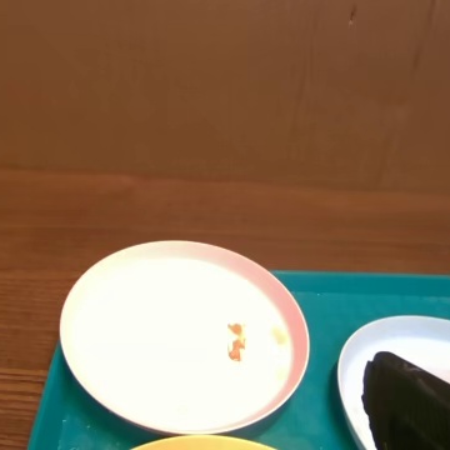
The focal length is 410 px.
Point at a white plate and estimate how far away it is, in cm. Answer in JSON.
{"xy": [158, 300], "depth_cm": 35.2}
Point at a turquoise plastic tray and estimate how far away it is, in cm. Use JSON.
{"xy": [344, 300], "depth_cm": 38.3}
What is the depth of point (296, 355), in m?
0.30
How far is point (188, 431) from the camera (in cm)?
24.0
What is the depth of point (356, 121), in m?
0.58
